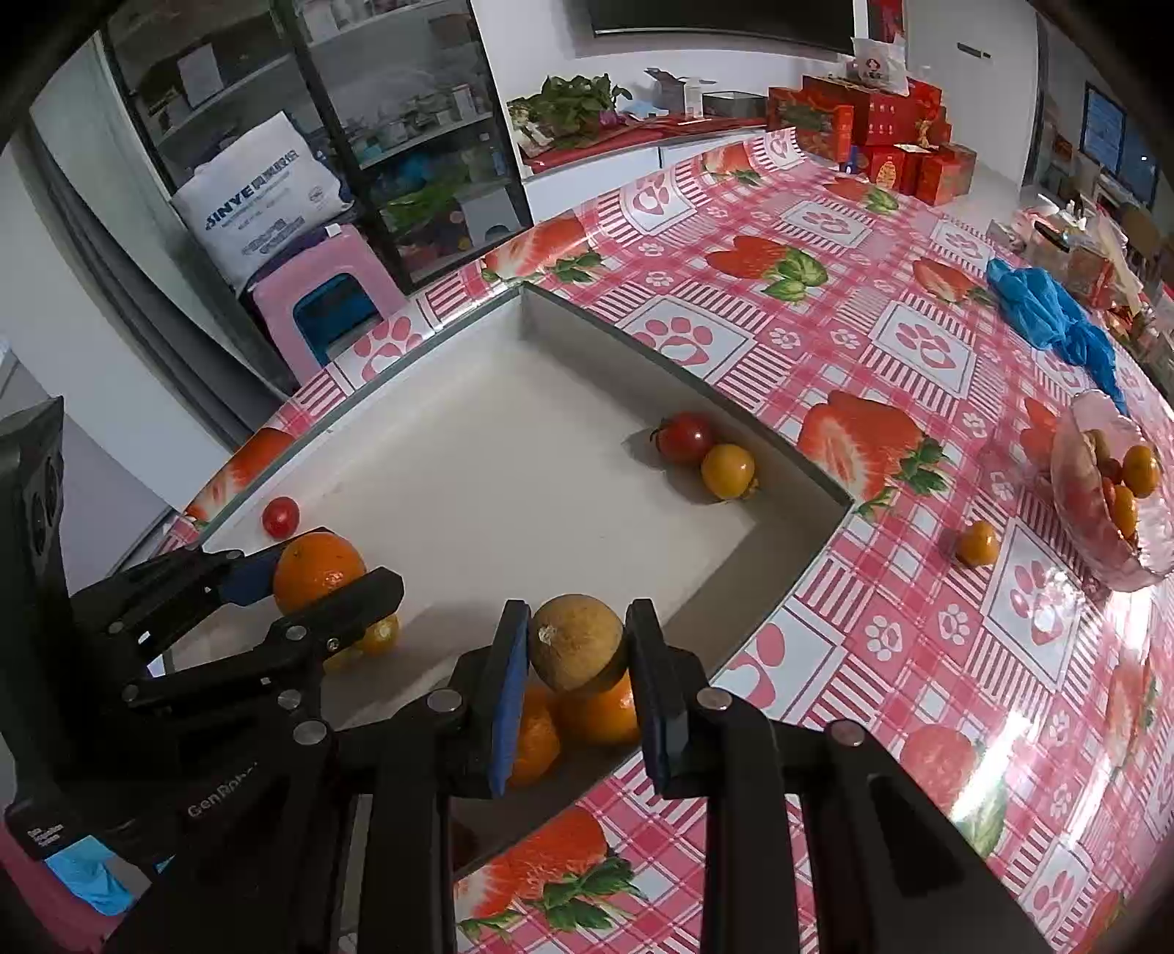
As the camera sees it, getting the white shallow tray at (499,472) to the small yellow-brown round fruit at (577,634) takes a move of 0.037 metres to the right, 0.045 metres down and 0.115 metres back.
The side of the image the red tomato at (682,439) must move toward to reach the white shallow tray at (499,472) is the left.
the red tomato at (682,439) is the destination; in depth from the camera, the small yellow-brown round fruit at (577,634) goes farther
In image terms, the vertical direction the small yellow-brown round fruit at (577,634) must move to reach the red tomato at (682,439) is up.
